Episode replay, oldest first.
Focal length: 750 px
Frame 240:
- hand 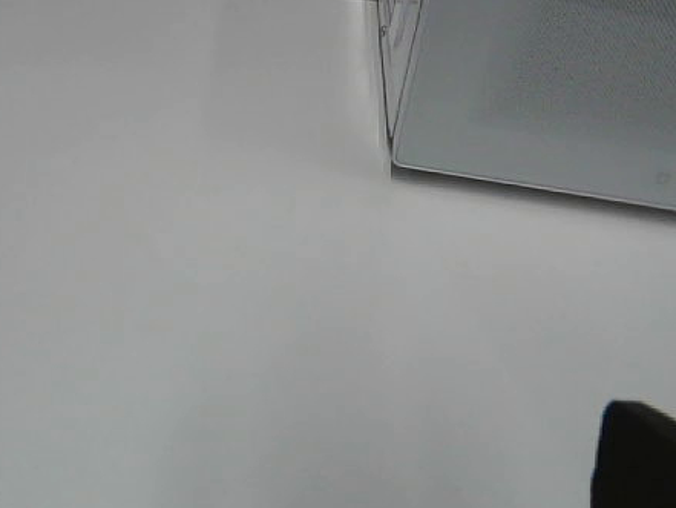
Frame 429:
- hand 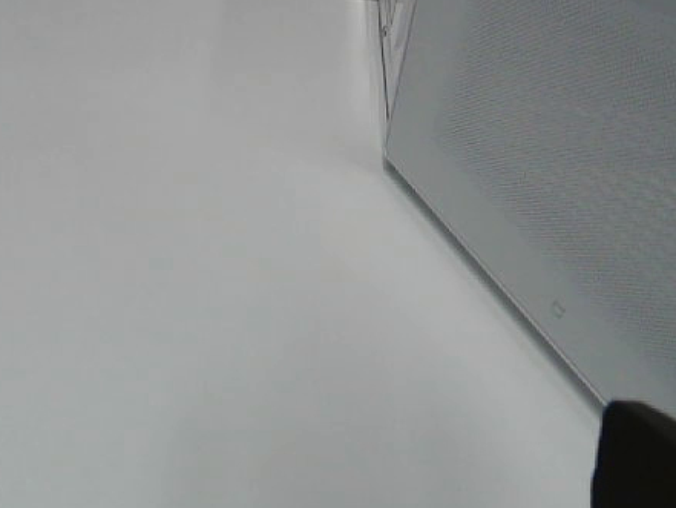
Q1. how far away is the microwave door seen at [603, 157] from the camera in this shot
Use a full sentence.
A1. The camera is separated from the microwave door seen at [603, 157] by 33 centimeters.

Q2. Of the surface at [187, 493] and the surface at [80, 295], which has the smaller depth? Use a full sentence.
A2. Of the surface at [187, 493] and the surface at [80, 295], the camera is closer to the surface at [187, 493].

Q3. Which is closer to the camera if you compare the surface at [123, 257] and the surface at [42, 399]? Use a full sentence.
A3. Of the surface at [42, 399] and the surface at [123, 257], the one nearer the lens is the surface at [42, 399].

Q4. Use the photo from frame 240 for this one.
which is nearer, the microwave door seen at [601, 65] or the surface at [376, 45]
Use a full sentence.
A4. Of the two, the microwave door seen at [601, 65] and the surface at [376, 45], the one nearest the camera is the microwave door seen at [601, 65].

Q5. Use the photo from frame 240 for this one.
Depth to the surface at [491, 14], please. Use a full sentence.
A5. The distance between the lens and the surface at [491, 14] is 39 centimeters.

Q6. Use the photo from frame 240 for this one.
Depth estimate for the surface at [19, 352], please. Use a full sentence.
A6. From where the picture was taken, the surface at [19, 352] is about 37 centimeters away.

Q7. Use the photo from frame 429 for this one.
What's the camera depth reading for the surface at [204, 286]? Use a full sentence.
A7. By my estimate, the surface at [204, 286] is 40 centimeters from the camera.

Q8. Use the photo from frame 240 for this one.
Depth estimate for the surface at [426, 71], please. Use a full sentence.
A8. By my estimate, the surface at [426, 71] is 43 centimeters from the camera.

